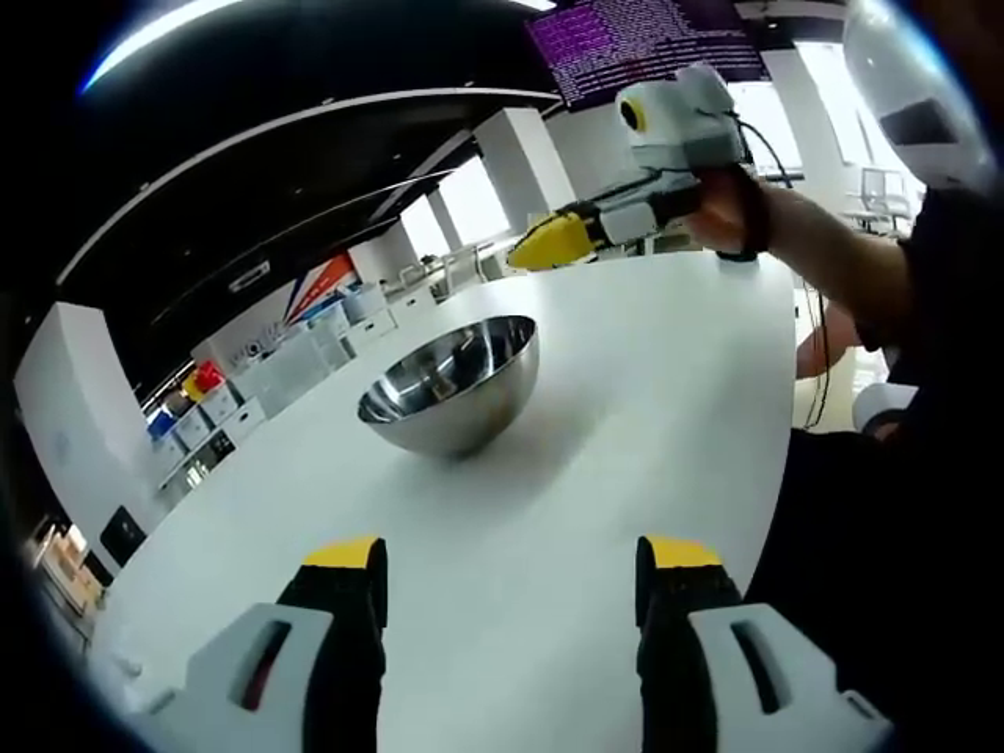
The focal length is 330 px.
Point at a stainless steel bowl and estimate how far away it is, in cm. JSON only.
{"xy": [451, 381], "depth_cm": 38.5}
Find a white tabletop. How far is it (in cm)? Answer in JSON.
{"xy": [628, 408], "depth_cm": 30.1}
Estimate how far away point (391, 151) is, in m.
3.429
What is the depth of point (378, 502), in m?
0.318
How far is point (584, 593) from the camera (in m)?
0.164
